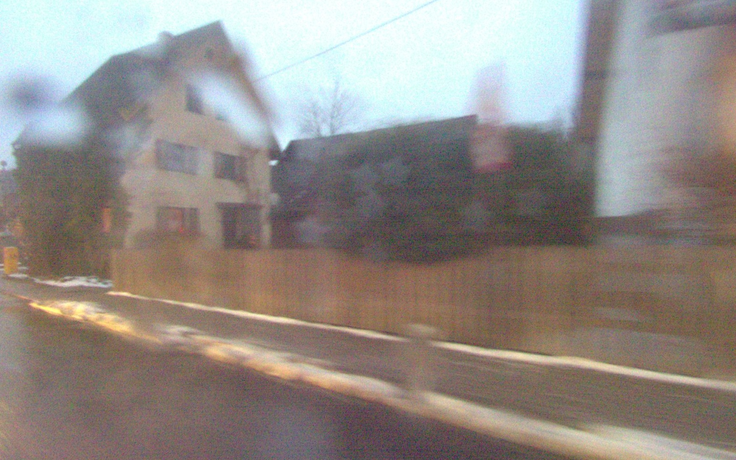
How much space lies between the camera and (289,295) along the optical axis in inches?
304

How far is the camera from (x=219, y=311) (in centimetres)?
900

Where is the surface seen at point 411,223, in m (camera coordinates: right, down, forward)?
(0.58, -0.08, 6.03)

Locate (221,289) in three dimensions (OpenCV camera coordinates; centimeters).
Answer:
(-301, 120, 906)

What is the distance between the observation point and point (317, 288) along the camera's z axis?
7263mm

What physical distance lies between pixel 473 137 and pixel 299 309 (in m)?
4.01

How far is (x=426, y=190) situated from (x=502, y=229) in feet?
3.50

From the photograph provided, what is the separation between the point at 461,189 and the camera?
5.72 metres

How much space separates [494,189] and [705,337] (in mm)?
2512

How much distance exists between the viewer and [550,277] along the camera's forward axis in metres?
5.12

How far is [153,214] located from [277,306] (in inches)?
462

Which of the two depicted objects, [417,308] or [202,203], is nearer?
[417,308]

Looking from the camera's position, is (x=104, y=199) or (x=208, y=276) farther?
(x=104, y=199)

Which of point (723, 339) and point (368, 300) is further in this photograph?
point (368, 300)

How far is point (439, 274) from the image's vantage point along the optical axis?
596cm

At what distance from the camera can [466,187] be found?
5.69m

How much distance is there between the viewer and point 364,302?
22.0 ft

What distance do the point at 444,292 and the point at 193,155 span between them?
16175 millimetres

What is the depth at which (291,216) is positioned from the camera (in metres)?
26.7

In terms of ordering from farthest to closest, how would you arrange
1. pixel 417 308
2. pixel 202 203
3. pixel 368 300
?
1. pixel 202 203
2. pixel 368 300
3. pixel 417 308

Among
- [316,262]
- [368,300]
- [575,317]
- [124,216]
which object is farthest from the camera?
[124,216]

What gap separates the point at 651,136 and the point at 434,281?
19.4 feet

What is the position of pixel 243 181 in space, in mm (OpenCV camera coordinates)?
(-6094, -2288, 21572)
